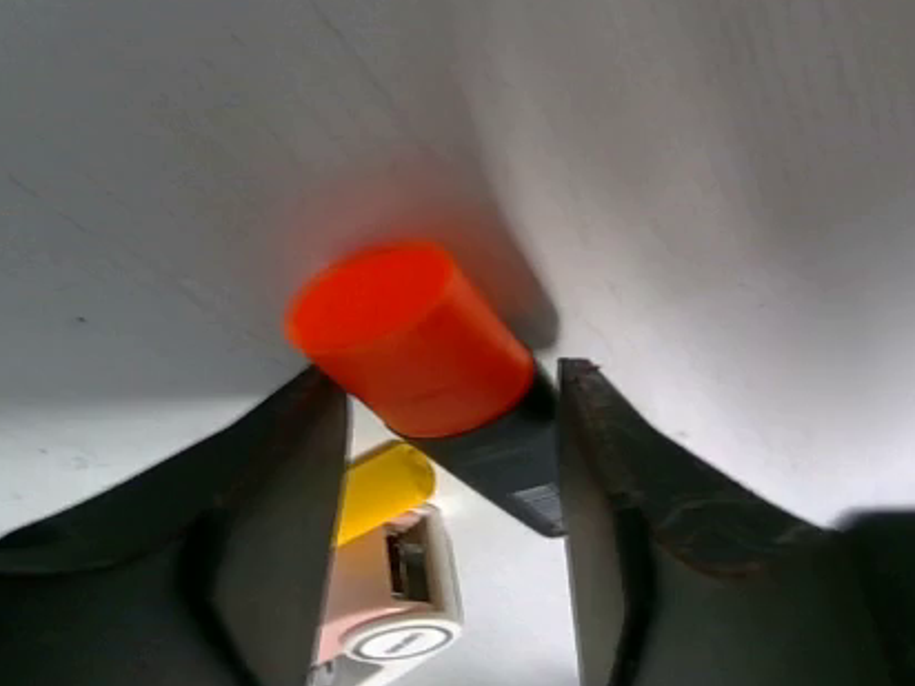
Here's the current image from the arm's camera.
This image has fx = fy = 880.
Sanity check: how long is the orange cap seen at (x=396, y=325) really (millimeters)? It measures roughly 34 mm.
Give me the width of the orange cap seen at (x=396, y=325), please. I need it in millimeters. My estimate is 24 mm.
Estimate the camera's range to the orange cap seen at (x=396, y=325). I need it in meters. 0.119 m or so.
